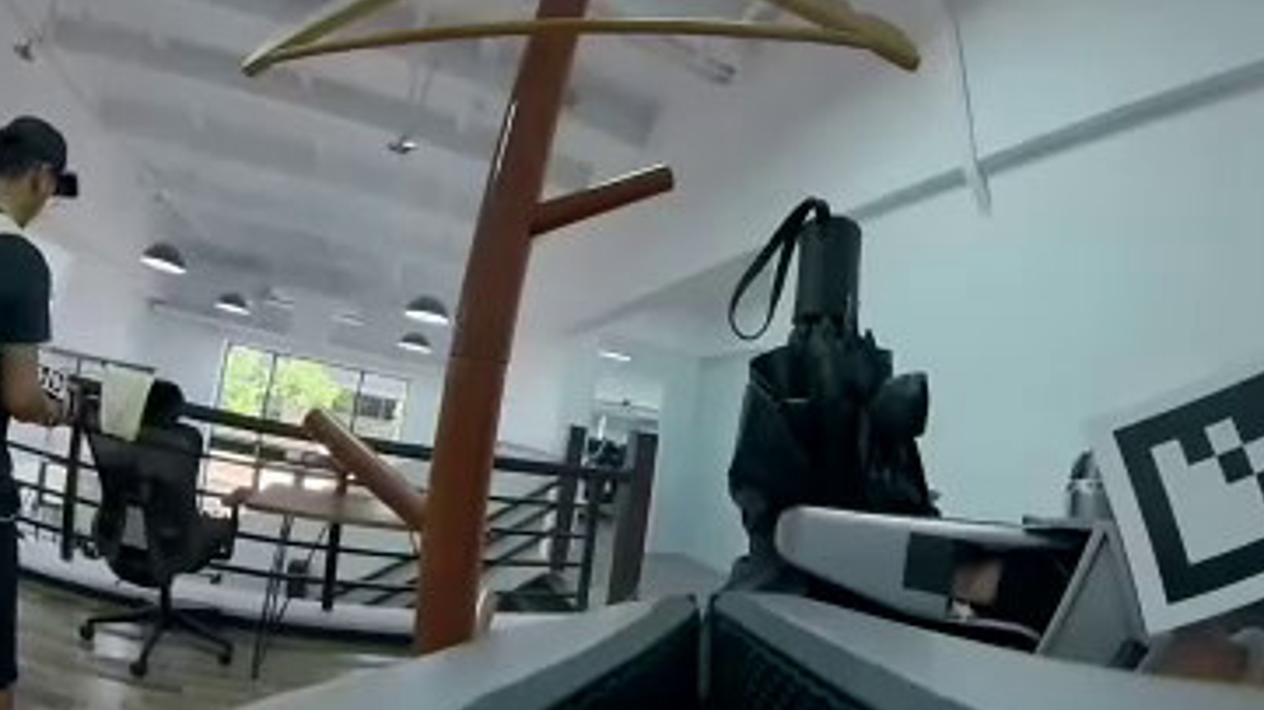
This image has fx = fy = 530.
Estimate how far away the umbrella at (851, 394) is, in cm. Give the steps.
Actual size: about 7.9 cm
Edges: (743, 399), (929, 391)
Apparent size = sqrt((929 - 743)^2 + (399 - 391)^2) = 186 px
Depth = focal length * actual size / apparent size = 530 * 7.9 / 186 = 22.5 cm
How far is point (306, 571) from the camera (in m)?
2.230
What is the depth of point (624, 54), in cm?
311.9
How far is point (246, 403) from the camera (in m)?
4.023
